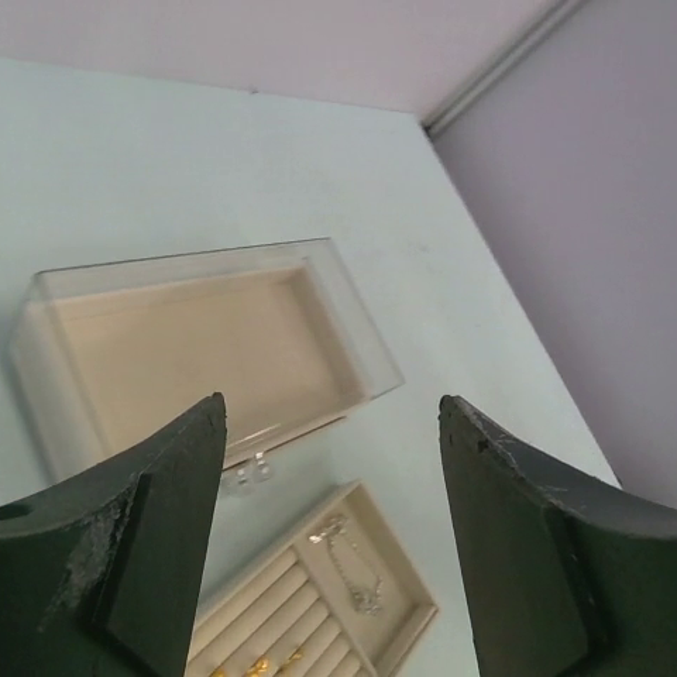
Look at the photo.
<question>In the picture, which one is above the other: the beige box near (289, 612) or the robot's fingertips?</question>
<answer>The robot's fingertips.</answer>
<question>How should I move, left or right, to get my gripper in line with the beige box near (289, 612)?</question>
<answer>Left.</answer>
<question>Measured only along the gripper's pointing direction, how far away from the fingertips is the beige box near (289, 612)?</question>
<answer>0.019 m.</answer>
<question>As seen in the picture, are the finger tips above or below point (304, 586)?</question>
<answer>Above.</answer>
